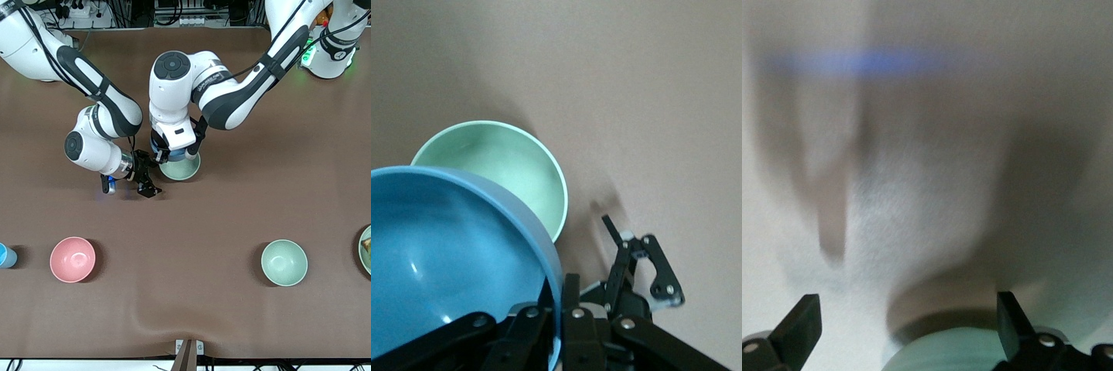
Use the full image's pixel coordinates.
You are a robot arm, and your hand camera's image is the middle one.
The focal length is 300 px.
The spot at pixel (409,98) is more remote from the camera than the blue bowl at (425,263) by 99 millimeters.
The z-distance from the camera to the spot at pixel (590,230) is 318 millimeters.
Between the spot at pixel (481,299) and the spot at pixel (508,203), the one that lies farther from the camera is the spot at pixel (481,299).
The spot at pixel (510,29) lies at roughly 275 millimeters from the camera.
Looking through the camera, the spot at pixel (509,43) is about 278 millimeters away.
The camera sees the spot at pixel (642,157) at a depth of 305 millimeters.
The distance separating the blue bowl at (425,263) and the spot at pixel (409,98) is roughly 169 millimeters.
